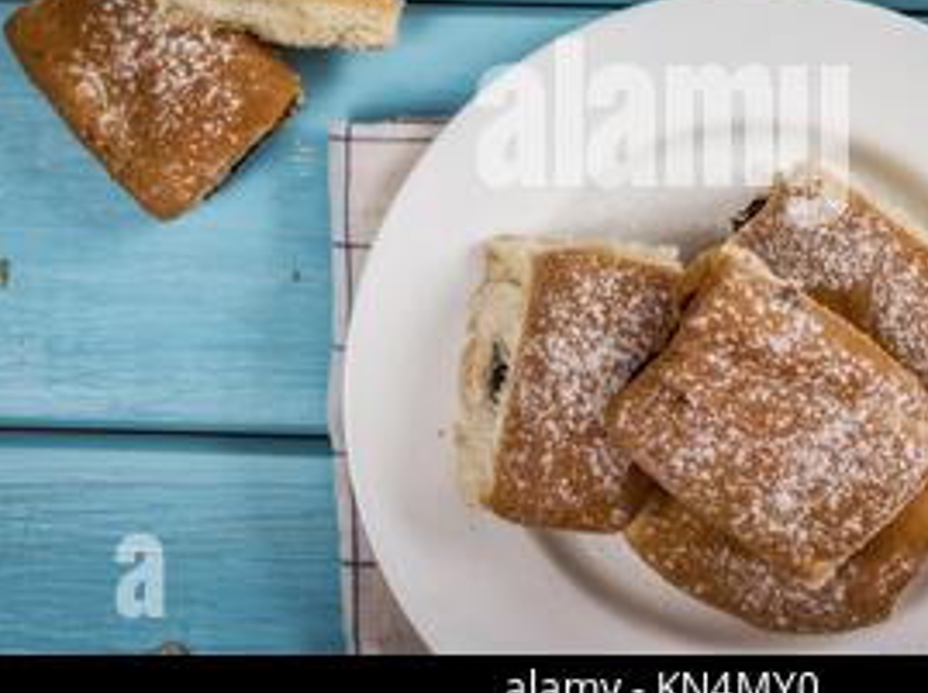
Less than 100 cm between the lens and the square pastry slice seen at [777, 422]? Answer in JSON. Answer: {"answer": true}
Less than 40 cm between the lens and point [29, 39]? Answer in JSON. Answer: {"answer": false}
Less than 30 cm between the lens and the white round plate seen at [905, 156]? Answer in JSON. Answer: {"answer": false}
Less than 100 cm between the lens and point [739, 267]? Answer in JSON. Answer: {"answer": true}
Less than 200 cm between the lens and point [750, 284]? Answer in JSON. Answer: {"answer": true}
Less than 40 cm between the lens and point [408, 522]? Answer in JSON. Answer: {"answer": false}
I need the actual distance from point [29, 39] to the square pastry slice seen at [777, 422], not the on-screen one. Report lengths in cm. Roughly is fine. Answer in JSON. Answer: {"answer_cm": 27}
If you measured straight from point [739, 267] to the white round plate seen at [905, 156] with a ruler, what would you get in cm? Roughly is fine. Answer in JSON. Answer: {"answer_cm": 7}
